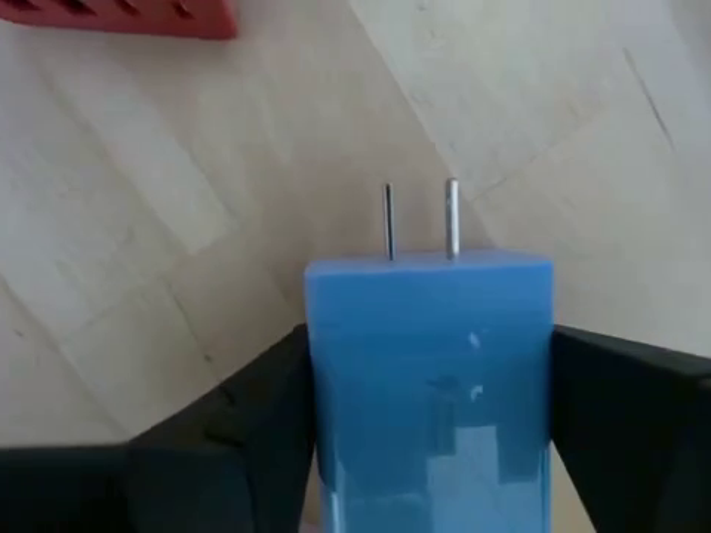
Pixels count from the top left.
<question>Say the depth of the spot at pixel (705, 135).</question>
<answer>~107 millimetres.</answer>
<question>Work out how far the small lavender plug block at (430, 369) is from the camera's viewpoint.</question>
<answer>~85 millimetres.</answer>
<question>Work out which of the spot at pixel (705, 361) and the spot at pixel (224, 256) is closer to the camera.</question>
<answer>The spot at pixel (705, 361).</answer>
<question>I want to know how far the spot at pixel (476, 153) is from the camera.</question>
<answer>~103 millimetres.</answer>
